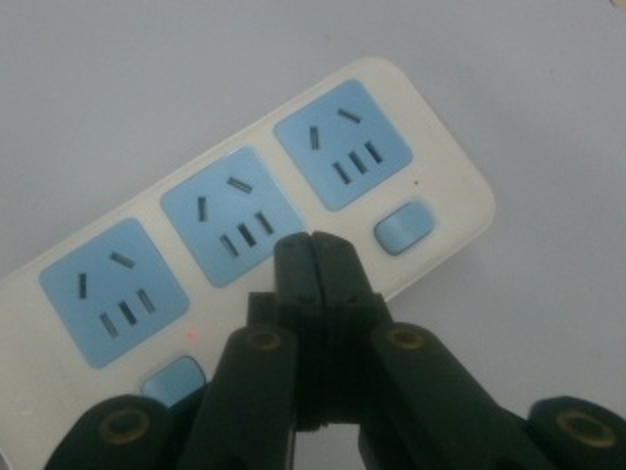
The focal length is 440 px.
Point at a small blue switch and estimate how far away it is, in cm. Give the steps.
Pixel: (405, 227)
Endpoints: (380, 244), (428, 211)
Apparent span = sqrt((428 - 380)^2 + (244 - 211)^2) = 58 px
Physical span: about 1.9 cm
Depth = focal length * physical span / apparent span = 440 * 1.9 / 58 = 14.4 cm
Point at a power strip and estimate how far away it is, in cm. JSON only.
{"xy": [105, 325], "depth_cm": 12.8}
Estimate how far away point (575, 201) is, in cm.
17.1
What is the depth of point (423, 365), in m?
0.07
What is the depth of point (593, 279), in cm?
16.7
